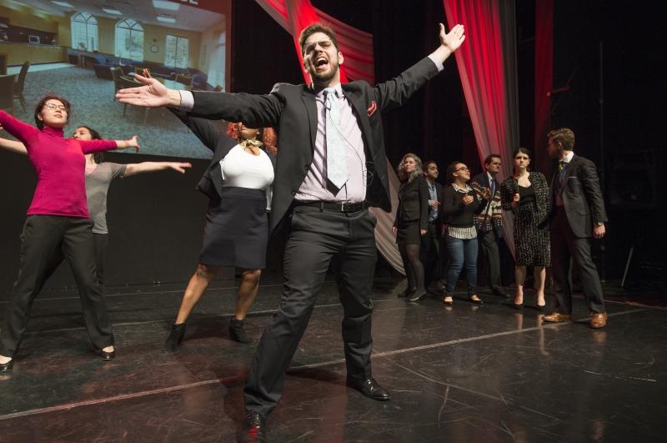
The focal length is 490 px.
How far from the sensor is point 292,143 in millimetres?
1893

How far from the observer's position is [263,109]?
1.88m

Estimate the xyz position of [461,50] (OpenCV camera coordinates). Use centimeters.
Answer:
(140, -188, 537)

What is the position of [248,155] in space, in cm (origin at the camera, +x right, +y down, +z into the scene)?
(-52, -40, 299)

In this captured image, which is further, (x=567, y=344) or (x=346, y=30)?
(x=346, y=30)

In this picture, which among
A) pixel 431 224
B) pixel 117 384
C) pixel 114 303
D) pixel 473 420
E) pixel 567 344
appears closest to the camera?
pixel 473 420

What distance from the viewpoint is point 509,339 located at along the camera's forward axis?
3.36 m

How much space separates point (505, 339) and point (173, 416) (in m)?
2.30

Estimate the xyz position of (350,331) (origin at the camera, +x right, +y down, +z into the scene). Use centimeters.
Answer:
(8, 49, 217)

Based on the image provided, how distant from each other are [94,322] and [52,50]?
11.7 feet

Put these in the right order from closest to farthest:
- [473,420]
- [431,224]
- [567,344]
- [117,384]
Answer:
[473,420] < [117,384] < [567,344] < [431,224]

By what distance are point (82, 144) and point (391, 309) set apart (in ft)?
9.27

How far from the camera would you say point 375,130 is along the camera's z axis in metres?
2.05

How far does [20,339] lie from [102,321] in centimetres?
39

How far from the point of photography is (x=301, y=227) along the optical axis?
1.92 m

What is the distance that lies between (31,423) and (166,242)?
4184mm

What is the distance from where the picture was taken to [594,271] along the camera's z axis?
12.1 feet

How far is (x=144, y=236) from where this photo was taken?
5.78 meters

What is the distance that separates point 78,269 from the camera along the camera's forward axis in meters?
2.68

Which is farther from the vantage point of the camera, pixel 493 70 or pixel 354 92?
pixel 493 70

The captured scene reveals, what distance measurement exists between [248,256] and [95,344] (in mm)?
973

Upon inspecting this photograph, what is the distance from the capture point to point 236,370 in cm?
258

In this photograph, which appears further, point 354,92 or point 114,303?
point 114,303
